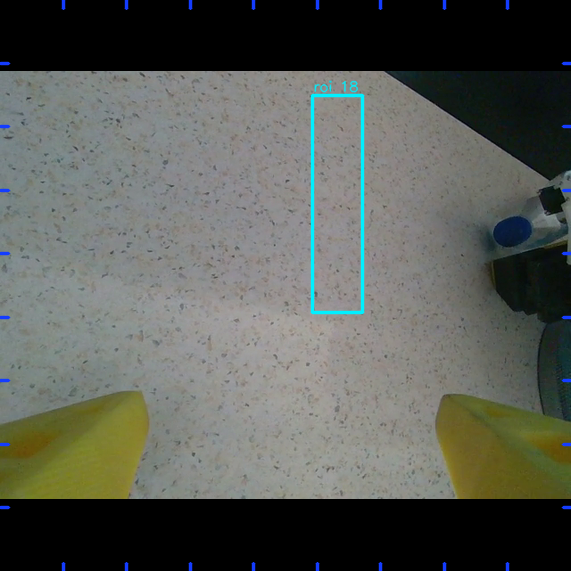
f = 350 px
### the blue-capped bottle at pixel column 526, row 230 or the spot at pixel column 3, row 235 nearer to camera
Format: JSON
{"result": "spot at pixel column 3, row 235"}

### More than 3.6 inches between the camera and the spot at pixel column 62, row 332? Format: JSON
{"result": true}

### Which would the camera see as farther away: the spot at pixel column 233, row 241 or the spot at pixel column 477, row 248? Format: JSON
{"result": "spot at pixel column 477, row 248"}

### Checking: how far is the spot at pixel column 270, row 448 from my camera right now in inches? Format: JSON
{"result_in": 8.6}

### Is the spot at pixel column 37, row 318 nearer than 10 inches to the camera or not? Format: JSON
{"result": true}

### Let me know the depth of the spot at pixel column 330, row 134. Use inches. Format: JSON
{"result_in": 12.1}

